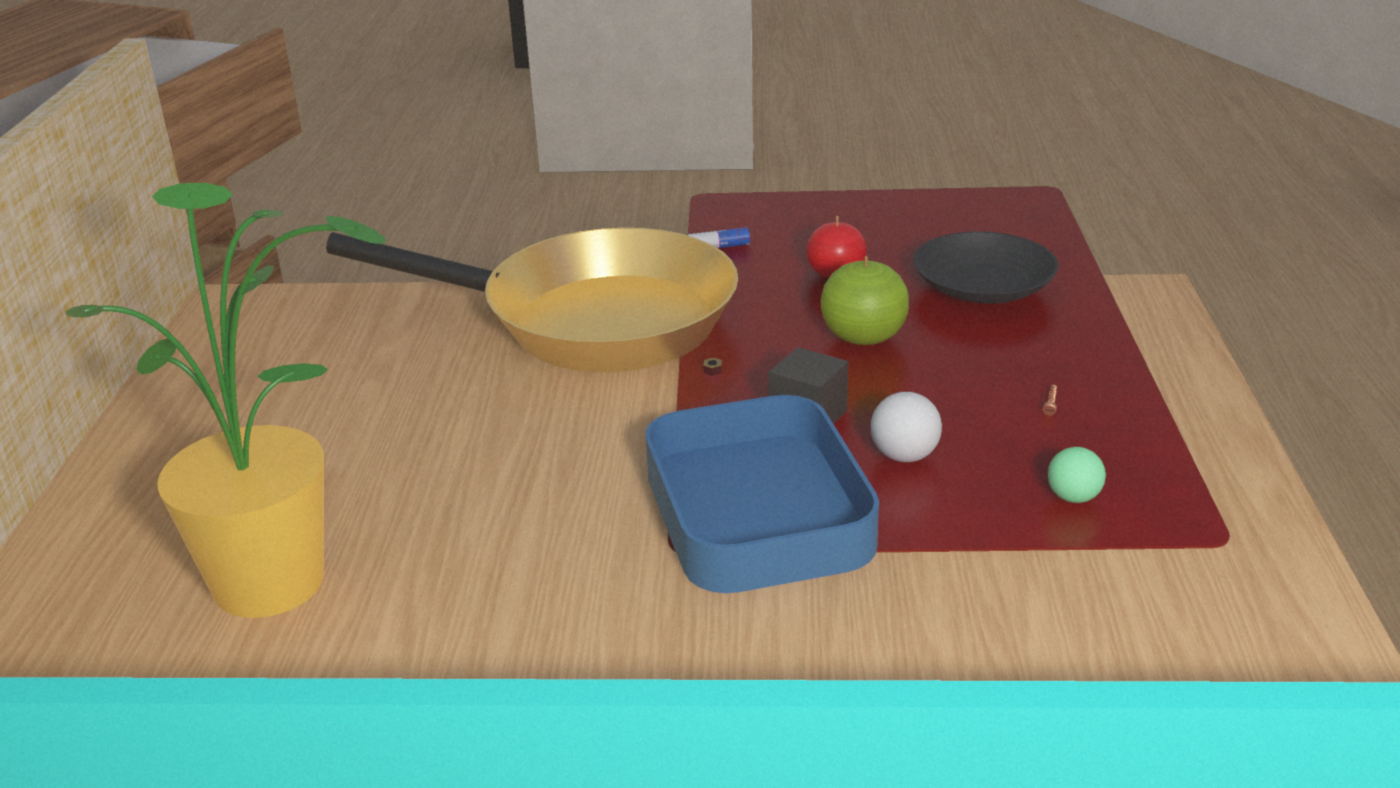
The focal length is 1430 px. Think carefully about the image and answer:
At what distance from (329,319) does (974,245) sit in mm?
654

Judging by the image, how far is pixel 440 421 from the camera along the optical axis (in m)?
1.241

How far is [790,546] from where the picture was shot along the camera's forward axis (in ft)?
3.332

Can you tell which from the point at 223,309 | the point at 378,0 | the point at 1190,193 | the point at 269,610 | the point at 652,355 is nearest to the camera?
the point at 223,309

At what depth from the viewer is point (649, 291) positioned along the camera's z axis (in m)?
1.426

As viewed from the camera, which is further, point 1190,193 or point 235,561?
point 1190,193

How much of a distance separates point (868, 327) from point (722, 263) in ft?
0.595

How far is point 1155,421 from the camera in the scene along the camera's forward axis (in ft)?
3.938

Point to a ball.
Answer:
[906,427]

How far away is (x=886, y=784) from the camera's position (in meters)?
0.774

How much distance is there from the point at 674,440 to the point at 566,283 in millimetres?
334

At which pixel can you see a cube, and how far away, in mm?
(812, 380), 1180 mm

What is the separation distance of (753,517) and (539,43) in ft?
7.808

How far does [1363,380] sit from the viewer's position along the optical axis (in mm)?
2500

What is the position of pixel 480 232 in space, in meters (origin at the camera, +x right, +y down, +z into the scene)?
(-0.484, -0.356, 3.150)

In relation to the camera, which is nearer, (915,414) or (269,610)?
(269,610)

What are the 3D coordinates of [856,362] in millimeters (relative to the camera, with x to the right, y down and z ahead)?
(143, -29, 1300)

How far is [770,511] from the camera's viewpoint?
3.619 ft

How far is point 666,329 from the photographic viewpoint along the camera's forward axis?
4.453ft
